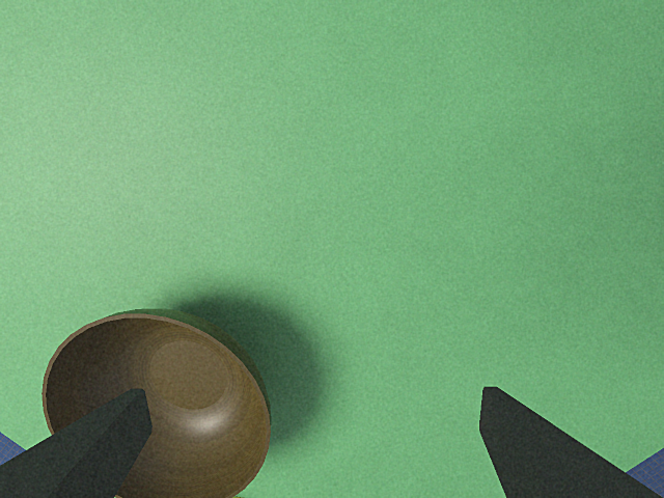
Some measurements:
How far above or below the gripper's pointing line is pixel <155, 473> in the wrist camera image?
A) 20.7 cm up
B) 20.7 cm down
B
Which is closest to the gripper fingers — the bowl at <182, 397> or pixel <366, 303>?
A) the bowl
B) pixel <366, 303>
B
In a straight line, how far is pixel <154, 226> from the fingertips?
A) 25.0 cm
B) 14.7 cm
A
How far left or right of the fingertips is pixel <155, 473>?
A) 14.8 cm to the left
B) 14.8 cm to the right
A
